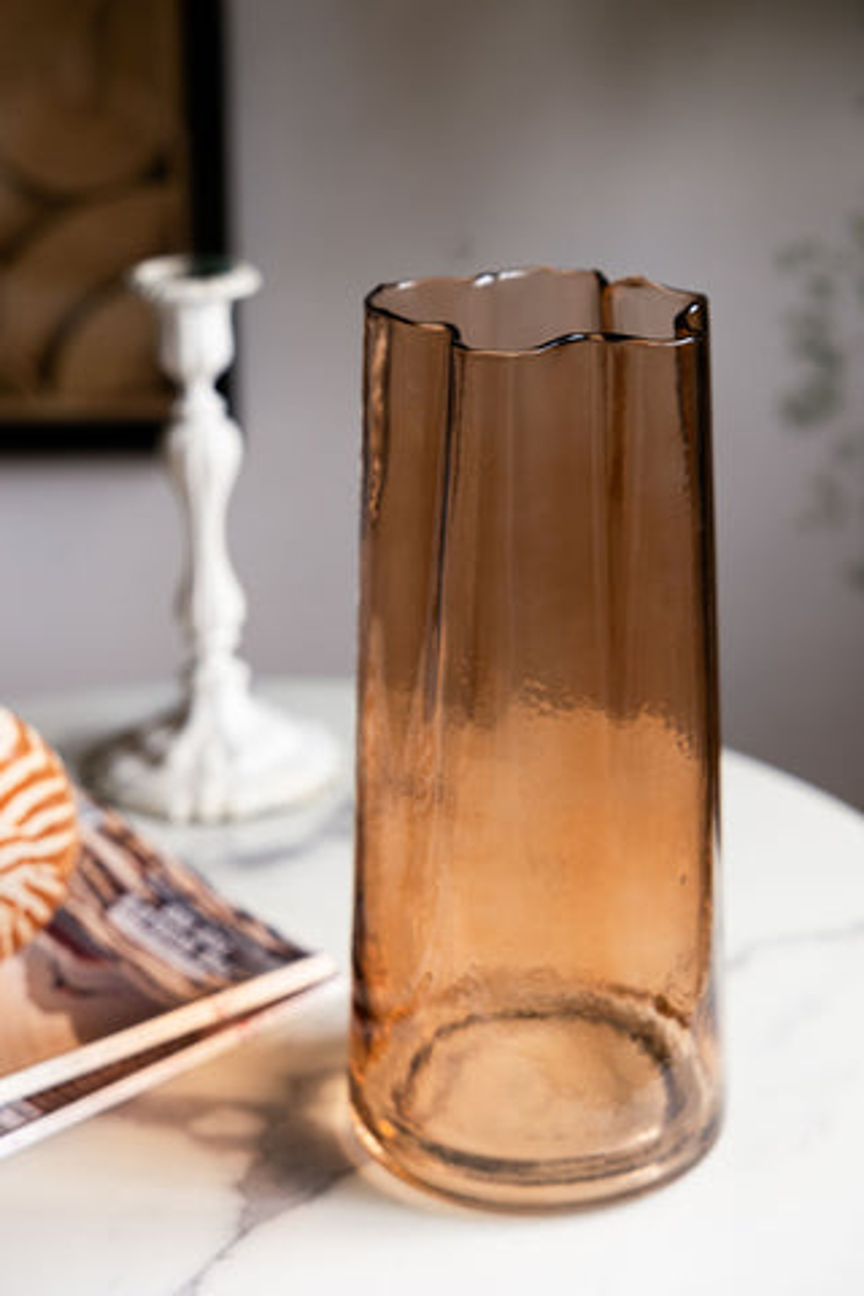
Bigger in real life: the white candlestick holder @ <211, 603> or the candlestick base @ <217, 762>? white candlestick holder
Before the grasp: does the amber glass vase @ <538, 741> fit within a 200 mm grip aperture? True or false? true
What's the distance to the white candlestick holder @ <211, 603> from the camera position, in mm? 1028
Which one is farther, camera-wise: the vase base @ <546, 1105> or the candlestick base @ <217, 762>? candlestick base
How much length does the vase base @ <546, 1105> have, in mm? 101
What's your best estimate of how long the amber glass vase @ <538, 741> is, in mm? 254
